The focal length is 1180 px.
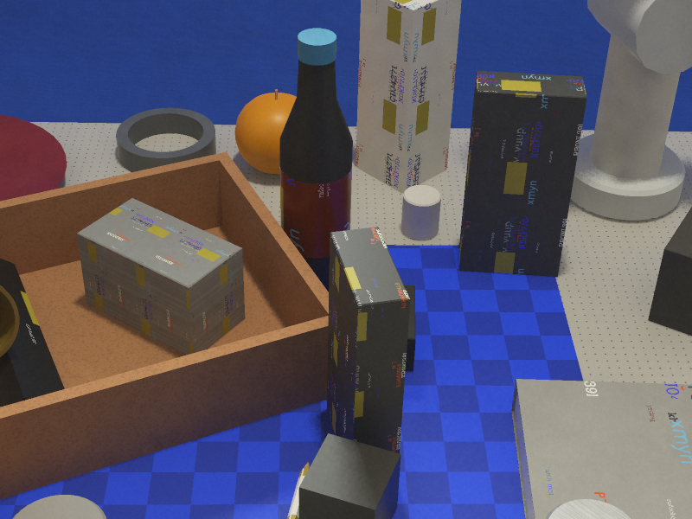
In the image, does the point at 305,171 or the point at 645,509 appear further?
the point at 305,171

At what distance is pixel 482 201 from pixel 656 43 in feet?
0.668

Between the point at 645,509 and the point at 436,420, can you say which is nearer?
the point at 645,509

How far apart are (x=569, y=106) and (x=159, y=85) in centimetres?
55.4

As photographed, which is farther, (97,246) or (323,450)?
(97,246)

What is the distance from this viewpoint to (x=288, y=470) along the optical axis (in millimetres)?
861

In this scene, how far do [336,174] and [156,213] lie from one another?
156 millimetres

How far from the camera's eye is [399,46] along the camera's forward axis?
107.5 cm

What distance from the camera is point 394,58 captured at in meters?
1.087

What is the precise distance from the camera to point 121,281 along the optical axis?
0.957 meters

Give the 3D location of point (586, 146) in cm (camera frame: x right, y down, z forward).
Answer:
(23.9, -11.2, 116.9)

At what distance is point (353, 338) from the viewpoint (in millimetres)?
777

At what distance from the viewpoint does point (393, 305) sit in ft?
2.479

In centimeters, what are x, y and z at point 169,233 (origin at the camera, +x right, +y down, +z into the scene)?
(-14.4, -2.2, 96.3)

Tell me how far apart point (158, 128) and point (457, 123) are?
0.353m

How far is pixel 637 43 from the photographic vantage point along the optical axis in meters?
1.013

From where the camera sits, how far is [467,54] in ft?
4.324

